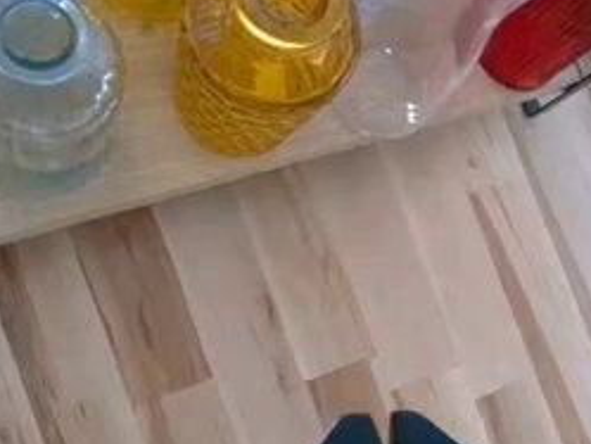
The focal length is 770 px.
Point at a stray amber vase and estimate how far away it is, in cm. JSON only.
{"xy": [271, 41], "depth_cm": 27.9}
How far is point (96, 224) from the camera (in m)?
0.391
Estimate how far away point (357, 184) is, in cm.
43.8
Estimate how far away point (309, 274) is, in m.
0.421
